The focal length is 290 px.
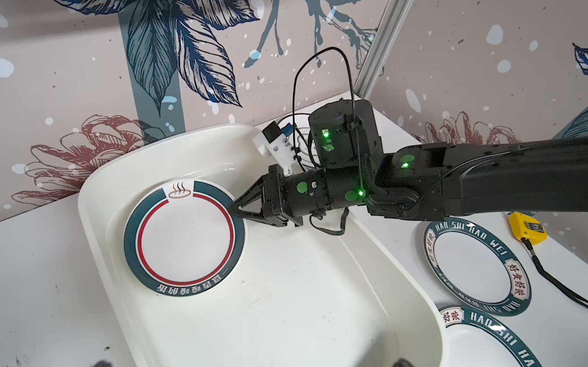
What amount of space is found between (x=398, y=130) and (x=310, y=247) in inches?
18.05

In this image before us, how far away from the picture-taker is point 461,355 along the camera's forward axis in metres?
0.448

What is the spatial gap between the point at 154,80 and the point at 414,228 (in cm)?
53.5

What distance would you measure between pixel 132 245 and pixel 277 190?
224 mm

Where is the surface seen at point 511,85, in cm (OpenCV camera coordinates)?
(43.7, -18.4, 69.1)

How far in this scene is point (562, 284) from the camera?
0.588 metres

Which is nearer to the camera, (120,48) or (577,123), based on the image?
(120,48)

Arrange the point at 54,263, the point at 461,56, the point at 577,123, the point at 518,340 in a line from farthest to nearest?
the point at 461,56, the point at 577,123, the point at 518,340, the point at 54,263

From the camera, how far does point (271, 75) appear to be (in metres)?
0.661

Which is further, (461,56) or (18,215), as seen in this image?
(461,56)

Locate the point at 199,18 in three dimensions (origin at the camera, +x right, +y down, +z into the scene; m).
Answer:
(-0.155, -0.248, 0.470)

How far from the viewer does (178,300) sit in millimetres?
376

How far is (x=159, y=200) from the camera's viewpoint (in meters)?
0.446

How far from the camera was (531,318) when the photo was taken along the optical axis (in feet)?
1.733

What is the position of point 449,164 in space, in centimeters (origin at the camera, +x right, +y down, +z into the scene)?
(15.5, -1.7, 32.8)

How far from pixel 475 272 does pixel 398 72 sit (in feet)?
1.695

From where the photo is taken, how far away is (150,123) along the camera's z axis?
505 millimetres

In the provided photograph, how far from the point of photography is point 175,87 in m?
0.504

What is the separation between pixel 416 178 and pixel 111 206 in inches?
16.35

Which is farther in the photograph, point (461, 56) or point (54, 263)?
point (461, 56)

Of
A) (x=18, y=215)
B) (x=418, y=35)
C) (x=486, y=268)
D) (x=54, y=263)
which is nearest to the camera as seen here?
(x=54, y=263)

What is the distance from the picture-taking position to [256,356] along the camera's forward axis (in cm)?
35.9

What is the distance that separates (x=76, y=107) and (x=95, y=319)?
0.289 m
